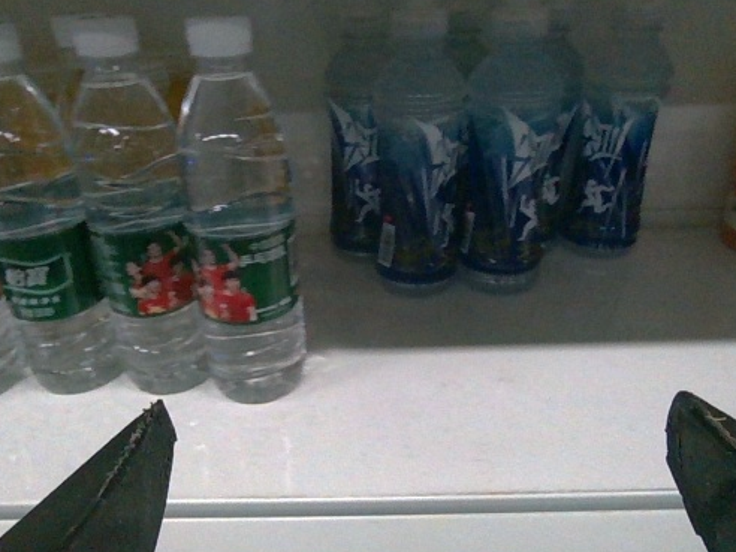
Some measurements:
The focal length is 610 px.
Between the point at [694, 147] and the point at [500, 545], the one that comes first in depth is the point at [500, 545].
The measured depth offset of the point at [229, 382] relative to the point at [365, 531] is 2.5 inches.
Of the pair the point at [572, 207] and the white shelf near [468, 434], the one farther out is the point at [572, 207].
